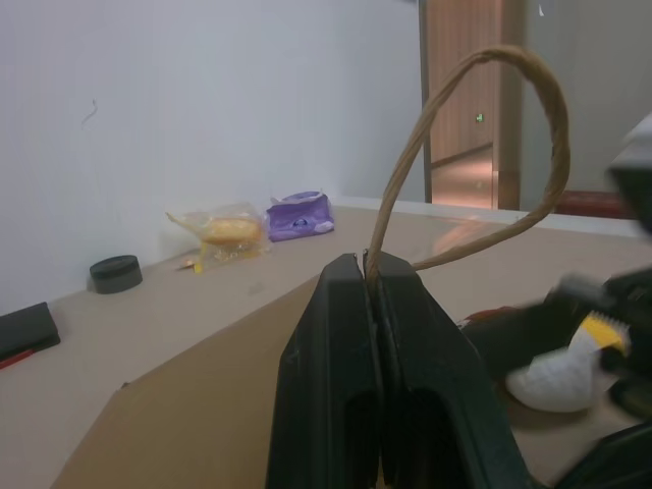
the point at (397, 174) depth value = 9.5 cm
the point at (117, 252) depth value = 64.4 cm
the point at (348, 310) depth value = 6.8 cm
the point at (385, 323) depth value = 6.6 cm
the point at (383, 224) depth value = 9.6 cm
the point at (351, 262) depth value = 8.6 cm
